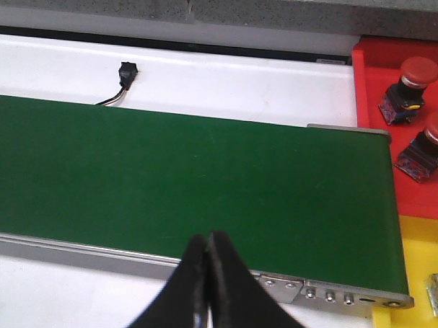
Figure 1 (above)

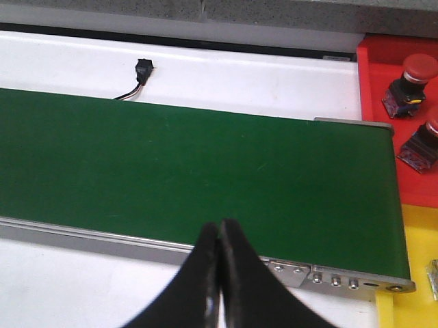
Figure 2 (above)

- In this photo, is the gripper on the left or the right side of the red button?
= left
